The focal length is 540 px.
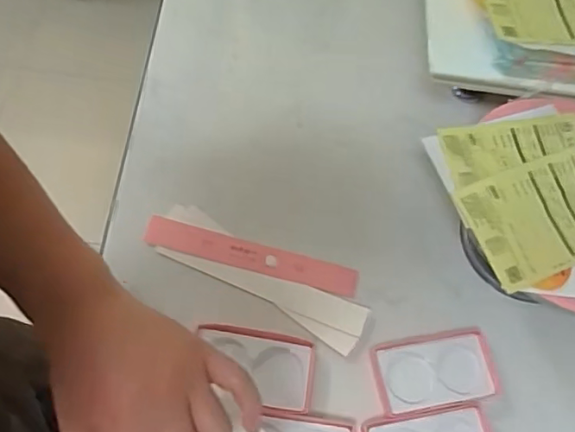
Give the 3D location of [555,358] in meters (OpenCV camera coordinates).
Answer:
(0.332, 0.177, 0.667)

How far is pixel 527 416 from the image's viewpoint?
64.9 cm

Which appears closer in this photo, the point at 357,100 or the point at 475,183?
the point at 475,183

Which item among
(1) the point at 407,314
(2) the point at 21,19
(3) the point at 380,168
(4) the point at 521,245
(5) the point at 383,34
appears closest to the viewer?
(4) the point at 521,245

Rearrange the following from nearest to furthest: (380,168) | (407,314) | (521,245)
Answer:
(521,245) < (407,314) < (380,168)

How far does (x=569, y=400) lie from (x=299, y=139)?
1.586ft

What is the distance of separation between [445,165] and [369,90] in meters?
0.268

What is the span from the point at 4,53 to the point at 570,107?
1588 millimetres

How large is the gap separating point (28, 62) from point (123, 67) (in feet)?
0.917

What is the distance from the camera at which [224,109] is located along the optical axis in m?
0.811

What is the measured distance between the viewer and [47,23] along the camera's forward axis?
169.4cm

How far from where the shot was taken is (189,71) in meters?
0.827

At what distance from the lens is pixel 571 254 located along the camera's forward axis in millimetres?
599

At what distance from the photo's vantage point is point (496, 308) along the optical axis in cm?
70.3

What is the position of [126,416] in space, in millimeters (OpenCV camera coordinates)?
(-88, 110, 294)

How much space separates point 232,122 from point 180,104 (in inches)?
3.32

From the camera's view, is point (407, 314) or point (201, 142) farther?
point (201, 142)

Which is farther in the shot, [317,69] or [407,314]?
[317,69]

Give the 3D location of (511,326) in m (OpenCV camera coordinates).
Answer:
(0.288, 0.141, 0.691)

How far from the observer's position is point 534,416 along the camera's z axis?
64.8cm

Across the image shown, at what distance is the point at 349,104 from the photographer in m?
0.826

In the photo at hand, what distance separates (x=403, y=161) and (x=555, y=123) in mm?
200

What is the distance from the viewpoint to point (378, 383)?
64.5cm
